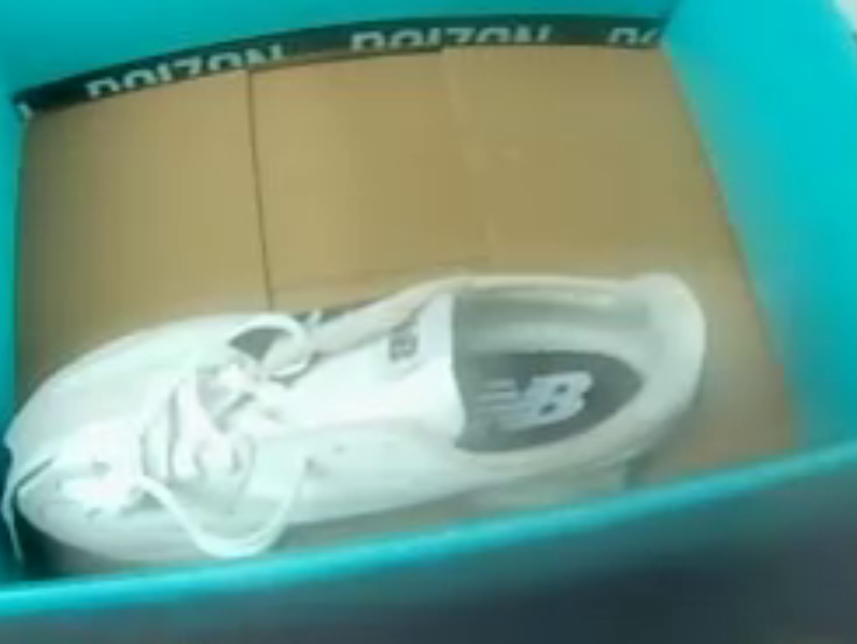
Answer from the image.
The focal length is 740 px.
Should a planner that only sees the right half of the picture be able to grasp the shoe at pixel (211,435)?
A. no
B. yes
A. no

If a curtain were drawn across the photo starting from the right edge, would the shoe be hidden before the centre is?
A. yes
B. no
B. no

